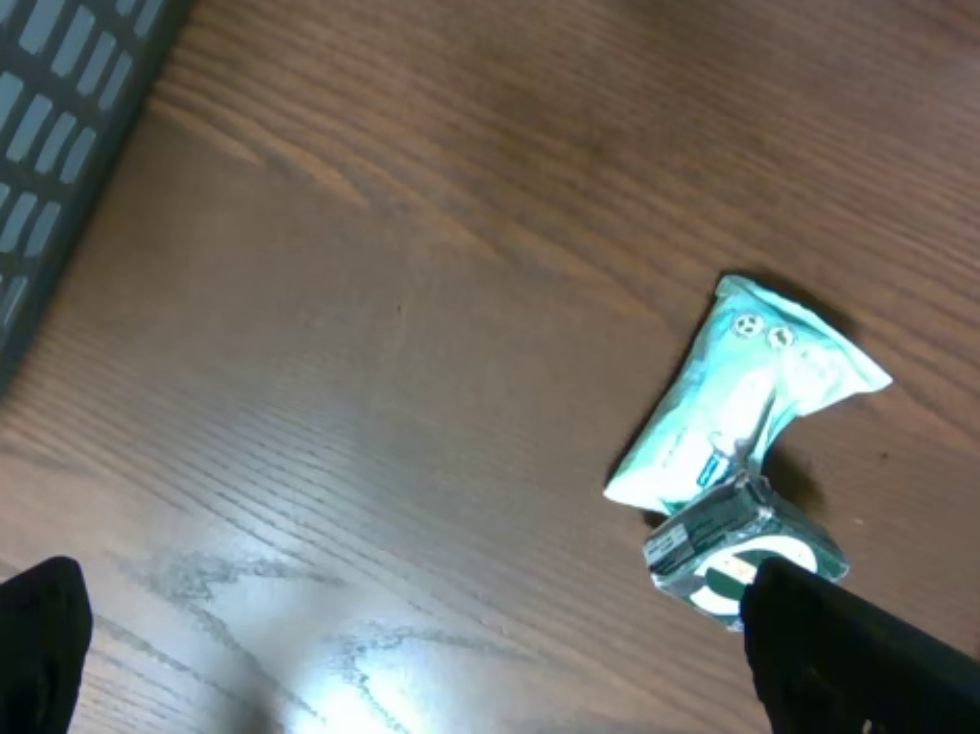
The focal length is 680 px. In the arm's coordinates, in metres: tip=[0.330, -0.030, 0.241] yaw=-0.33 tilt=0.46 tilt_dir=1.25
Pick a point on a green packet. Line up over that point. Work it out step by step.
Green packet: pixel (741, 526)
Going straight down, the gripper lands at: (406, 430)
Offset right in the image ~ 0.144 m
Offset up in the image ~ -0.034 m
Image right, in the arm's axes = (cos(yaw), sin(yaw)) = (cos(-0.33), sin(-0.33)) = (0.946, -0.324)
Image up, in the arm's axes = (-sin(yaw), cos(yaw)) = (0.324, 0.946)
Move = offset right * image right + offset up * image up = 0.144 * (0.946, -0.324) + (-0.034) * (0.324, 0.946) = (0.125, -0.079) m
Goal = tip + move = (0.330, -0.030) + (0.125, -0.079) = (0.455, -0.109) m
Length of the move = sqrt(0.125**2 + (-0.079)**2) = 0.148 m
Lined up already (within 0.02 m)? 0.148 >= 0.02, so no
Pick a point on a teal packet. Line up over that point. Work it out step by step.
Teal packet: pixel (772, 368)
Going straight down, the gripper lands at: (406, 430)
Offset right in the image ~ 0.168 m
Offset up in the image ~ 0.034 m
Image right, in the arm's axes = (cos(yaw), sin(yaw)) = (cos(-0.33), sin(-0.33)) = (0.946, -0.324)
Image up, in the arm's axes = (-sin(yaw), cos(yaw)) = (0.324, 0.946)
Move = offset right * image right + offset up * image up = 0.168 * (0.946, -0.324) + 0.034 * (0.324, 0.946) = (0.170, -0.022) m
Goal = tip + move = (0.330, -0.030) + (0.170, -0.022) = (0.500, -0.052) m
Length of the move = sqrt(0.170**2 + (-0.022)**2) = 0.171 m
Lined up already (within 0.02 m)? 0.171 >= 0.02, so no
